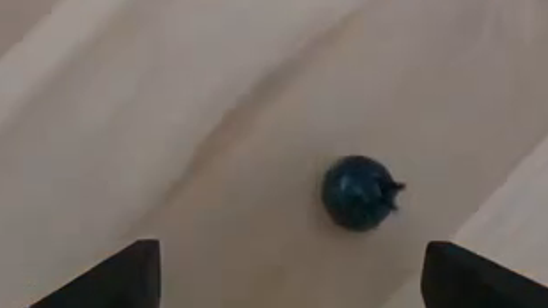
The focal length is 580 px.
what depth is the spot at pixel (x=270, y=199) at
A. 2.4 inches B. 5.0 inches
B
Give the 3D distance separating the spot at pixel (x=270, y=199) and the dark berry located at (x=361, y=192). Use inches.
0.8 inches
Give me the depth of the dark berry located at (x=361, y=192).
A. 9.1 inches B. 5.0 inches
B
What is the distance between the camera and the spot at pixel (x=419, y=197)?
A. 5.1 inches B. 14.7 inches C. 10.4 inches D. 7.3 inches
A
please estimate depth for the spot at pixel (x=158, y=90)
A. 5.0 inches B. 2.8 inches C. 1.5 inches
A
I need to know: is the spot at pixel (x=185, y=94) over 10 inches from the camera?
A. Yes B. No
B
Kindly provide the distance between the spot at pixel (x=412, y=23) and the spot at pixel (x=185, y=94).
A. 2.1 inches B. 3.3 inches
A
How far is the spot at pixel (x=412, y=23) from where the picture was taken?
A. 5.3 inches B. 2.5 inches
A
